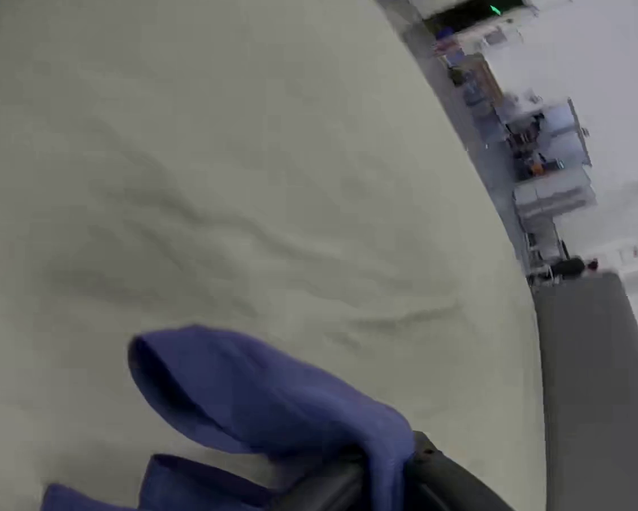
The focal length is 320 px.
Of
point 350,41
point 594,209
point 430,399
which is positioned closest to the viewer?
point 430,399

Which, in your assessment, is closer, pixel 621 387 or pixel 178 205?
pixel 178 205

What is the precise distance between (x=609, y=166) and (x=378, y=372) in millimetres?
8373

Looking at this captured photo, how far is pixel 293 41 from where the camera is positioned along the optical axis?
472 millimetres

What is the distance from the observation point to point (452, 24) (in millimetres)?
5456

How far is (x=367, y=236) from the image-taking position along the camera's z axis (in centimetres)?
45.1

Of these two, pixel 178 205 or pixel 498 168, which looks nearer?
pixel 178 205

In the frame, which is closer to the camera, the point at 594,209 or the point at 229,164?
the point at 229,164

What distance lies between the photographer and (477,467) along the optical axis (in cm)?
47.3

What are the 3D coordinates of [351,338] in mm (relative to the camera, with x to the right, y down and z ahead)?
(36, 95, 361)

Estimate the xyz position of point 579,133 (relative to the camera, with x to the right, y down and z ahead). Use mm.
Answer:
(5462, -2962, 5155)

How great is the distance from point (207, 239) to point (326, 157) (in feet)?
0.76

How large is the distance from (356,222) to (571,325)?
53.79 inches

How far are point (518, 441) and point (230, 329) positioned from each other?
880mm

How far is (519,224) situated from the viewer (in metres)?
5.88

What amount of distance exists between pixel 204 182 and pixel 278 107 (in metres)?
0.17

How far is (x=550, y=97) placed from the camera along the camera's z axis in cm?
505.7

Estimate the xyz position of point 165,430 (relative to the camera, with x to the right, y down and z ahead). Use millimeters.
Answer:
(-116, 117, 194)

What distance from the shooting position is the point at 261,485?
215 mm

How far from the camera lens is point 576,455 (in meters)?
0.75

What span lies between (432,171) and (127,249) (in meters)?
0.72

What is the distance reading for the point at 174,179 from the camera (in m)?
0.27

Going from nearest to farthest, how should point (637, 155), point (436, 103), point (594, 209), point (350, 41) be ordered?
point (350, 41) → point (436, 103) → point (637, 155) → point (594, 209)
